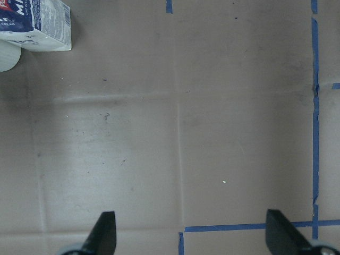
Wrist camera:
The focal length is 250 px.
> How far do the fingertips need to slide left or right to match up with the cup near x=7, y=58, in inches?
Looks like 10.8 in left.
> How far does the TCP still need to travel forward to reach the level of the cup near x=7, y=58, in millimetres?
About 248 mm, forward only.
